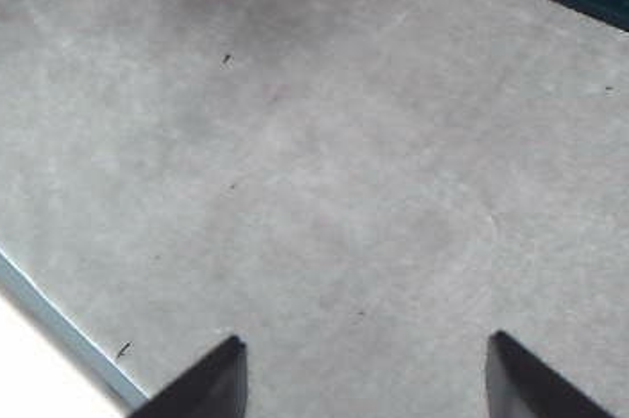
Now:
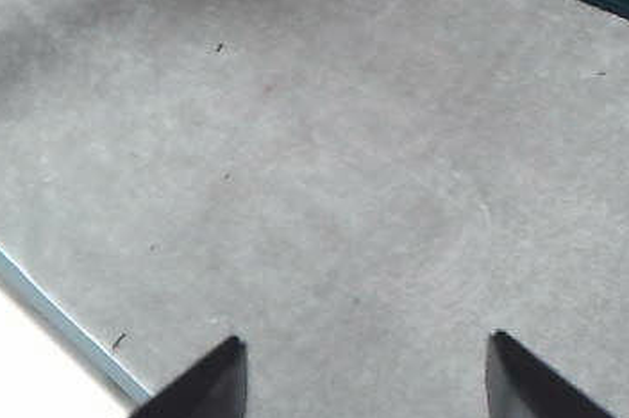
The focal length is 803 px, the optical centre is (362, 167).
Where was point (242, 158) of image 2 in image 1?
[248, 168]
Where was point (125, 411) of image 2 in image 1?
[125, 415]
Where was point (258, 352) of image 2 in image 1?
[262, 363]
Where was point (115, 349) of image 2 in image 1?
[119, 358]
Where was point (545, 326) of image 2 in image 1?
[551, 339]
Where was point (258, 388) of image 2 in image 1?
[262, 399]
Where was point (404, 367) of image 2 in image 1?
[409, 379]
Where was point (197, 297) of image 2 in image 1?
[202, 307]
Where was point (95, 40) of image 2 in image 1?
[103, 49]
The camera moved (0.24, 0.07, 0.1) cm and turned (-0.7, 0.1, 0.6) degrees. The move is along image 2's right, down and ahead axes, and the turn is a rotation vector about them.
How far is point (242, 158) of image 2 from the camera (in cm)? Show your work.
In image 1: (248, 168)
Lens distortion: small
Corrected for the turn = (248, 168) rotated by (0.7, -0.1, -0.6) degrees = (247, 159)
Parallax in x = 247 - 242 = 5 px, too small to triangulate
Depth: about 39.2 cm
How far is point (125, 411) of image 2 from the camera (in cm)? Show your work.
In image 1: (125, 415)
Lens distortion: small
Corrected for the turn = (125, 415) rotated by (0.7, -0.1, -0.6) degrees = (127, 407)
Parallax in y = 407 - 411 = -4 px, too small to triangulate
Depth: about 35.9 cm
